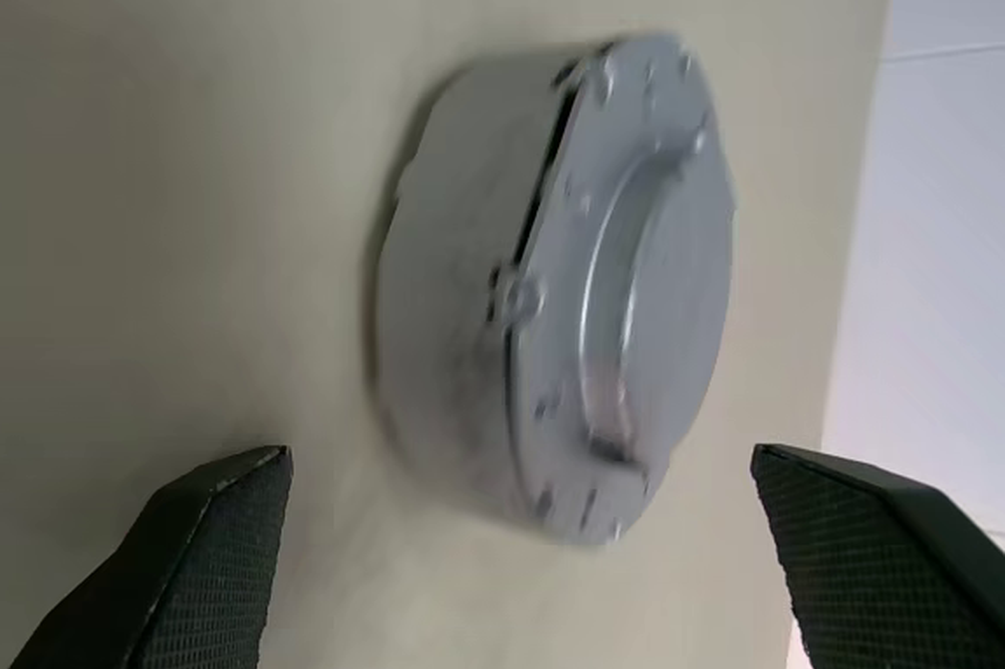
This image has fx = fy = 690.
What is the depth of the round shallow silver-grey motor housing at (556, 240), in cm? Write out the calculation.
Actual size ~ 6.9 cm
Edges: (535, 524), (571, 51)
Size in the image = sqrt((571 - 535)**2 + (524 - 51)**2) = 474 px
Distance from the camera = focal length * actual size / size in the image = 690 * 6.9 / 474 = 10.0 cm
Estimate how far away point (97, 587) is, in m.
0.063
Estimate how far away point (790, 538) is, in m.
0.093
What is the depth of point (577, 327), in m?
0.101
